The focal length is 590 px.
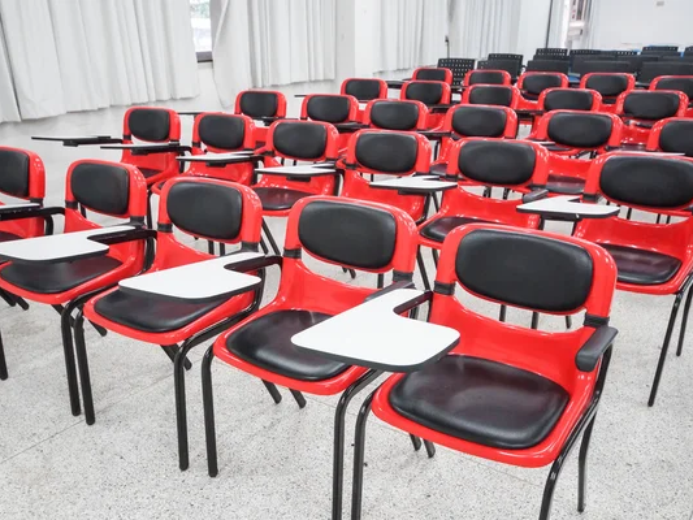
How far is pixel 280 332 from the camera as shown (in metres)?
1.78

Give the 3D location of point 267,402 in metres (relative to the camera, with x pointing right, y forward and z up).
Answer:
(-0.30, 2.21, -0.54)

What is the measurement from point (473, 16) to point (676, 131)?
28.1 ft

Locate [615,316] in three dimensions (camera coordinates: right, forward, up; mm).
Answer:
(1318, 2877, -277)

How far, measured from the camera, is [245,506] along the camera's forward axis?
171 centimetres

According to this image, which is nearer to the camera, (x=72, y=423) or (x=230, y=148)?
(x=72, y=423)

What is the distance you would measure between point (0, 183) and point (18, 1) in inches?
82.8

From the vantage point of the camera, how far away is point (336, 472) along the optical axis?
150 cm

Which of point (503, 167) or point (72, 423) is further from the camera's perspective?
point (503, 167)

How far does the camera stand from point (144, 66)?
519 cm

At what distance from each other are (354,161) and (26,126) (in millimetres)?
2850

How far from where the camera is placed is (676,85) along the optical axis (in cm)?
545

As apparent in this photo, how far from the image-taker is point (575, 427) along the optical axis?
1354 millimetres

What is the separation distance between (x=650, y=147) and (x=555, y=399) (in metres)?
2.25

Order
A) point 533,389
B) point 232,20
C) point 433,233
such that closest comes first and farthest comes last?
1. point 533,389
2. point 433,233
3. point 232,20

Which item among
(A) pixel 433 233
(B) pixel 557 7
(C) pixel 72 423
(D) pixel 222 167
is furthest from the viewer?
(B) pixel 557 7

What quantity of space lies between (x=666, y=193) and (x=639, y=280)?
437 mm

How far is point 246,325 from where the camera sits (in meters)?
1.83

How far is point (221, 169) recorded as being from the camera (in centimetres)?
369

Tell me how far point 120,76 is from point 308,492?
428 cm

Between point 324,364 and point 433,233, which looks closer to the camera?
point 324,364

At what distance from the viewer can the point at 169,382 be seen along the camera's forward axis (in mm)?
2351

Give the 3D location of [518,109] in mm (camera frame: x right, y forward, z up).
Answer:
(1380, 4724, 1208)
